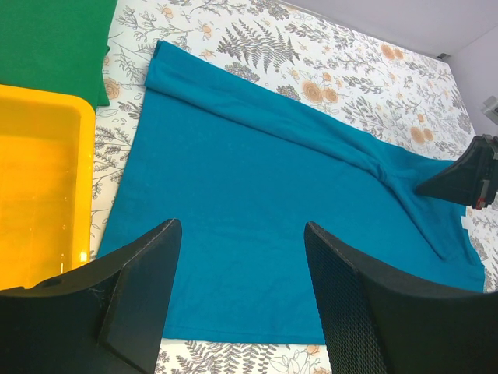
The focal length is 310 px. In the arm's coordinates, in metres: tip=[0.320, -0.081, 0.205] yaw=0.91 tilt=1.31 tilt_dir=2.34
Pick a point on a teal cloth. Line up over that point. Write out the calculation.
Teal cloth: at (232, 159)
Spot straight below the gripper: (155, 272)
Offset right in the picture ≈ 0.079 m
Offset up in the picture ≈ 0.144 m
Picture right, in the arm's axes = (cos(yaw), sin(yaw)) = (cos(0.91), sin(0.91)) = (0.614, 0.790)
Picture up, in the arm's axes = (-sin(yaw), cos(yaw)) = (-0.790, 0.614)
Move = offset right * picture right + offset up * picture up = 0.079 * (0.614, 0.790) + 0.144 * (-0.790, 0.614) = (-0.065, 0.151) m
Goal = tip + move = (0.320, -0.081) + (-0.065, 0.151) = (0.255, 0.070) m
Length of the move = sqrt((-0.065)^2 + 0.151^2) = 0.164 m
Lined up before moving (within 0.02 m)? 0.164 >= 0.02, so no
